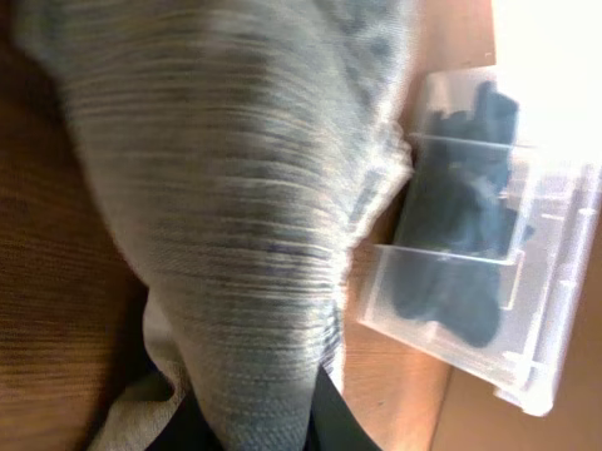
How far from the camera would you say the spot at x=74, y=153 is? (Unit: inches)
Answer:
4.5 in.
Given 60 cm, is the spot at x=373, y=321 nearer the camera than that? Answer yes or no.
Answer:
Yes.
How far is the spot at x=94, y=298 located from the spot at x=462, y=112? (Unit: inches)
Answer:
13.4 in.
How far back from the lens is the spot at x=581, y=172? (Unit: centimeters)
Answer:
29.4 cm.
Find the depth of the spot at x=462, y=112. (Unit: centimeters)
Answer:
36.8 cm.
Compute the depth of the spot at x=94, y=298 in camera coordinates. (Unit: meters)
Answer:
0.129 m.
